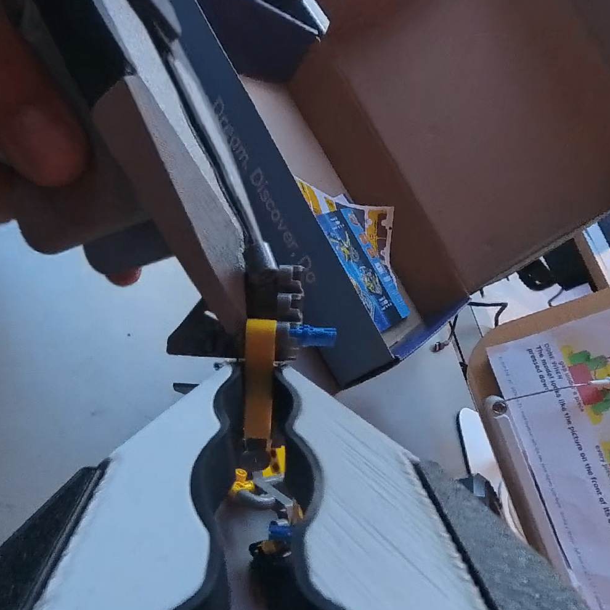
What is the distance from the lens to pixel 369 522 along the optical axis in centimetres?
7.8

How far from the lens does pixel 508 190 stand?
1.887 ft

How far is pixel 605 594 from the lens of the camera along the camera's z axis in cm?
36.1

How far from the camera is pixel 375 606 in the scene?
62mm

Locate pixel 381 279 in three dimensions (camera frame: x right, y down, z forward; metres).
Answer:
(0.074, -0.016, 0.530)

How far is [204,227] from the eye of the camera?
0.434ft

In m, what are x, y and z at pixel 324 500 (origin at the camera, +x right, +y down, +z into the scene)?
(0.003, 0.035, 0.082)

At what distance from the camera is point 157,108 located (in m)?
0.131

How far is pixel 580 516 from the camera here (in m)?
0.390

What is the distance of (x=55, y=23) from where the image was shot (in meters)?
0.128

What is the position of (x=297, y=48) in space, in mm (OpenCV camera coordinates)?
(-14, -244, 578)

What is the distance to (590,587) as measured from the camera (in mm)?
363
